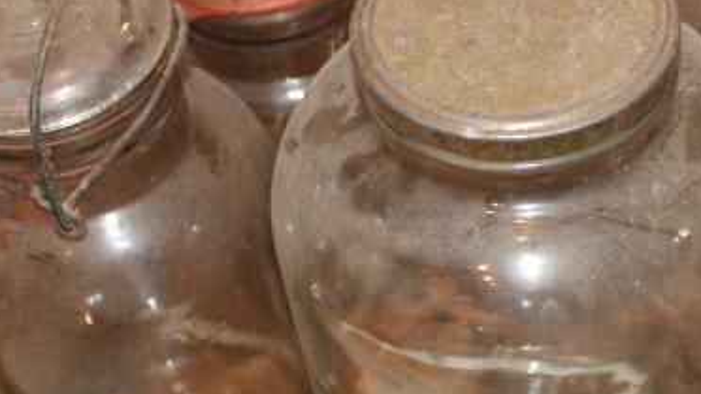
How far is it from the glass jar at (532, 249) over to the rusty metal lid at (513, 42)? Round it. 7 cm
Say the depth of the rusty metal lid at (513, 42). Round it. 63 cm
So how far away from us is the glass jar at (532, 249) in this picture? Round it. 66 cm
